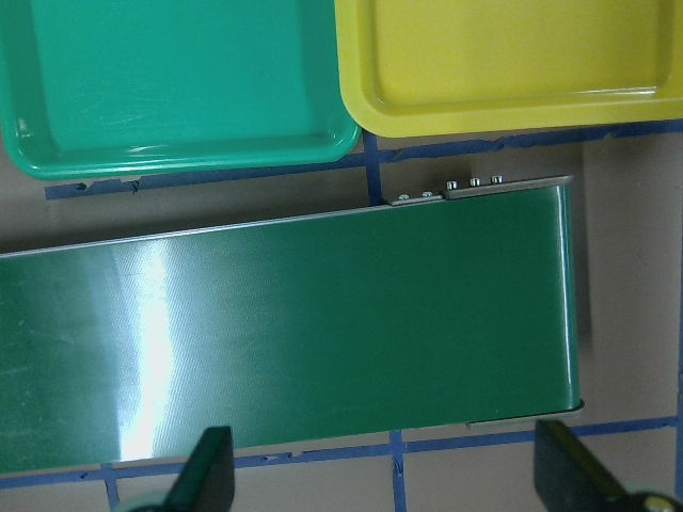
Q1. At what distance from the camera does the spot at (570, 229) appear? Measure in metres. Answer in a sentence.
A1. The spot at (570, 229) has a depth from the camera of 0.310 m.

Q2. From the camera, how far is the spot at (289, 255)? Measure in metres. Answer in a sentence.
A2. The spot at (289, 255) sits 0.313 m from the camera.

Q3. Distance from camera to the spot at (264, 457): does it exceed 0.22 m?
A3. yes

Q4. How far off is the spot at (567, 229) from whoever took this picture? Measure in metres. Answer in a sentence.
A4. The camera sees the spot at (567, 229) at a depth of 0.309 m.

